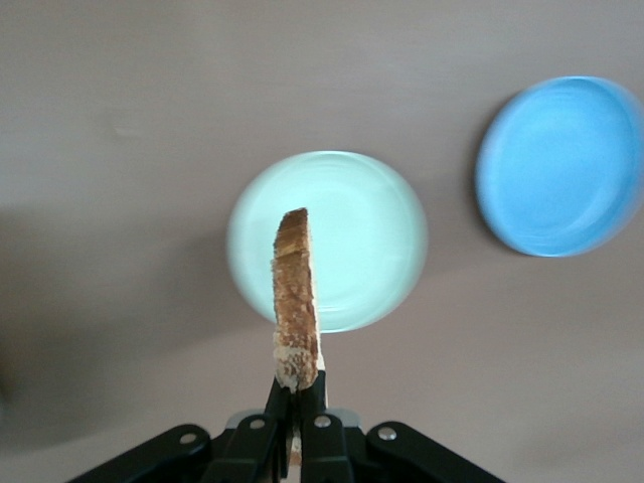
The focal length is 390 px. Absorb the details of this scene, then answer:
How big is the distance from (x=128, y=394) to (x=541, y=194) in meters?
0.54

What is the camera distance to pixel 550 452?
56.3cm

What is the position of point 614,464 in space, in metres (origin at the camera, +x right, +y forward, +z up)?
(0.436, 0.585, -0.330)

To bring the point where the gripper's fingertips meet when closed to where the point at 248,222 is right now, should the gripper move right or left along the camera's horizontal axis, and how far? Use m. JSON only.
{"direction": "left", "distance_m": 0.071}

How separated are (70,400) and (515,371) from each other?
55.4 centimetres

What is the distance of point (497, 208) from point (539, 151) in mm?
82

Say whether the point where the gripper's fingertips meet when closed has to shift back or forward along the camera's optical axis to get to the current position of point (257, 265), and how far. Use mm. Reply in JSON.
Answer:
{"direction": "forward", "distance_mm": 261}

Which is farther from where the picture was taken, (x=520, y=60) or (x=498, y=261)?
(x=498, y=261)

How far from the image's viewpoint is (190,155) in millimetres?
400

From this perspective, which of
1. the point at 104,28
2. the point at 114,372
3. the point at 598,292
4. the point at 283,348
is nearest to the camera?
the point at 283,348

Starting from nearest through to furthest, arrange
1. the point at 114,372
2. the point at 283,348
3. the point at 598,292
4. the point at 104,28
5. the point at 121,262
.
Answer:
the point at 283,348, the point at 104,28, the point at 121,262, the point at 114,372, the point at 598,292

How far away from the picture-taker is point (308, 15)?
1.261 feet

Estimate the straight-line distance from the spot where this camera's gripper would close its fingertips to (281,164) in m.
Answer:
0.28

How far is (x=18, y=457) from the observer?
1.484 ft

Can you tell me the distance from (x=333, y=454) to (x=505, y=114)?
43.3 cm

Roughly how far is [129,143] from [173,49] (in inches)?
3.99

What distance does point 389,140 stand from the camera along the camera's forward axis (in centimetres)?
42.5

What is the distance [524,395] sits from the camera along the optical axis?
0.53 meters

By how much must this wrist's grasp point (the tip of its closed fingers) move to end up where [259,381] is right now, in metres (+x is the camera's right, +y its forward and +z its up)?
(-0.070, 0.308, -0.103)

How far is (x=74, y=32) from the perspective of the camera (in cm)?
36.0

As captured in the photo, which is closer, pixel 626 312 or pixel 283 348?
pixel 283 348

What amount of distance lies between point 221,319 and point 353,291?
155 mm

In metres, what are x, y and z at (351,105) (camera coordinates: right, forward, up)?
(0.028, 0.411, 0.148)

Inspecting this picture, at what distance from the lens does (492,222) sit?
447mm

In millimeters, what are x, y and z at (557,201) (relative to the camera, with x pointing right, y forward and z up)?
(277, 460, 52)

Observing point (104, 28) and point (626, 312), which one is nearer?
point (104, 28)

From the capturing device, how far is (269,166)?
1.356ft
